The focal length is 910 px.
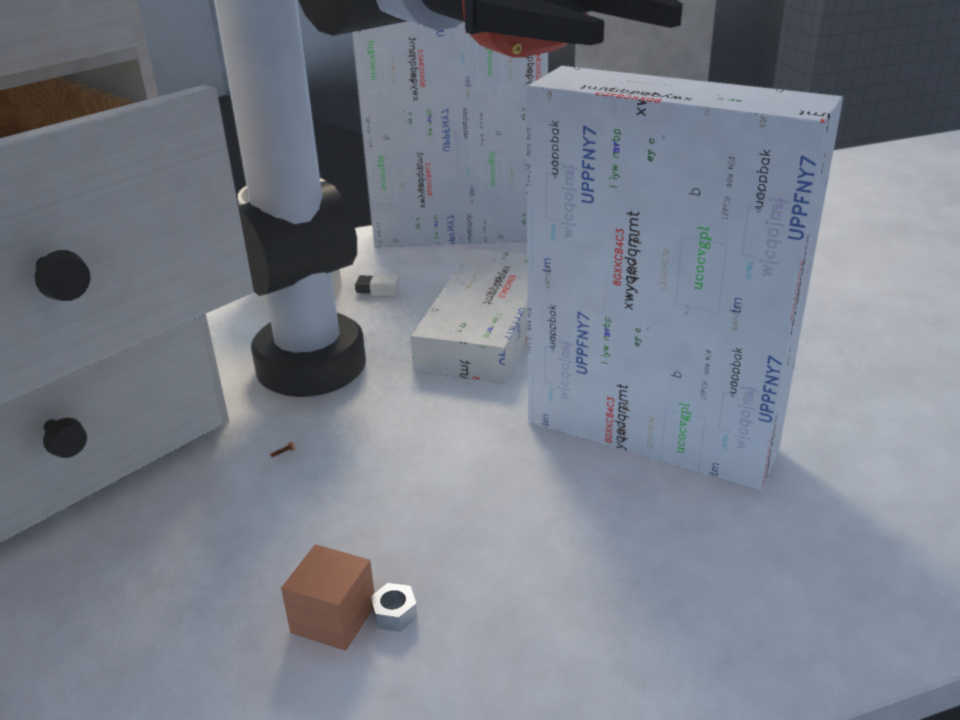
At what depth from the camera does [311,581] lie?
55.1 cm

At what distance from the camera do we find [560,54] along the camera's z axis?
3.171m

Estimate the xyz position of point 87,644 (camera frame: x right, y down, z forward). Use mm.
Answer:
(-243, 176, 566)

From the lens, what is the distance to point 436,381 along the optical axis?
0.803 m

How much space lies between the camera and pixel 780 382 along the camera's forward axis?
2.030 ft

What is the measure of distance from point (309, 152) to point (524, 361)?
265mm

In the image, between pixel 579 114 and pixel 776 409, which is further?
pixel 776 409

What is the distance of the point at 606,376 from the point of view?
685 mm

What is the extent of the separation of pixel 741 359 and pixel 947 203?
0.638 metres

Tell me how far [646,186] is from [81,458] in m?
0.440

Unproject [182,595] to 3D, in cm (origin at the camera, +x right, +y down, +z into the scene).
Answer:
(-19.5, 15.4, 59.8)

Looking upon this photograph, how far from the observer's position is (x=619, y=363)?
0.673 metres

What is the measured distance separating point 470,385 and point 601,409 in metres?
0.139

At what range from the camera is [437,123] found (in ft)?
3.169

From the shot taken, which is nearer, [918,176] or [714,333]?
[714,333]

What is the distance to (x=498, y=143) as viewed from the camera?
97.9 cm

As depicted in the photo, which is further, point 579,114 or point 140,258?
point 579,114
